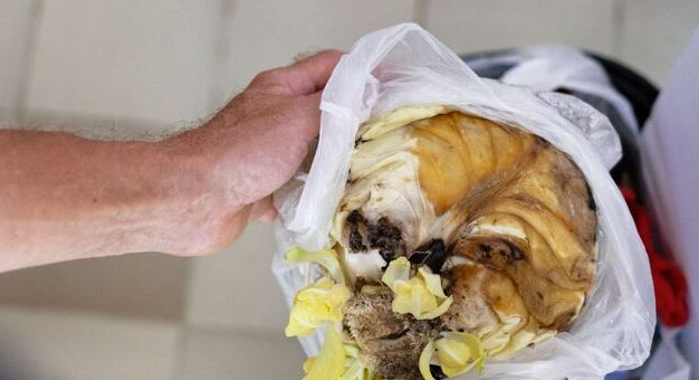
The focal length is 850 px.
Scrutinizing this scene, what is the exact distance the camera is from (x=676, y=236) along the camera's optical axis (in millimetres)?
712

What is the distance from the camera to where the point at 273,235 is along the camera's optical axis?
1.01 m

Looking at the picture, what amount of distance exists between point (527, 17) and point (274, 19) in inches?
12.4

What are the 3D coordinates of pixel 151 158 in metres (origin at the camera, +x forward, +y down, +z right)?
(0.59, -0.02, -0.14)

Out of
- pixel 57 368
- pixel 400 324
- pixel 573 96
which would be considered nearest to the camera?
pixel 400 324

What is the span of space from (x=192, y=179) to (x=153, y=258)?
44 cm

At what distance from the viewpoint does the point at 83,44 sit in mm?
1062

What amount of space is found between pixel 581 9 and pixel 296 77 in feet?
1.86

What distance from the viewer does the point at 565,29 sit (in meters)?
1.06

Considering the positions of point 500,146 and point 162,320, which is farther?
point 162,320

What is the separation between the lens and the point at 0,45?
1.06 metres

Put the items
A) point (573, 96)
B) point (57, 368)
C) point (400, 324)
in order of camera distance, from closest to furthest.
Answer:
point (400, 324), point (573, 96), point (57, 368)

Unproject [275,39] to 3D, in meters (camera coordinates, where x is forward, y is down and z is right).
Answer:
(1.05, -0.19, -0.09)

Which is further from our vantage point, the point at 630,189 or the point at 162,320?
the point at 162,320

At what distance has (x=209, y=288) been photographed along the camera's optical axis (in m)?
1.00

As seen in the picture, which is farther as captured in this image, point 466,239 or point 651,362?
point 651,362

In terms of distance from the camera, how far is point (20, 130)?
1.93 ft

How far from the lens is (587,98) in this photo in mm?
749

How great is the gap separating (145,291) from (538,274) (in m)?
0.58

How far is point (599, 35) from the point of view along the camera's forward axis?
106 cm

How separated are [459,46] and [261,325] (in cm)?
42

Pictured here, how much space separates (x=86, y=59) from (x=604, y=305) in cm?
73

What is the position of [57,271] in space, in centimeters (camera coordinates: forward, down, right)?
(99, 10, -35)
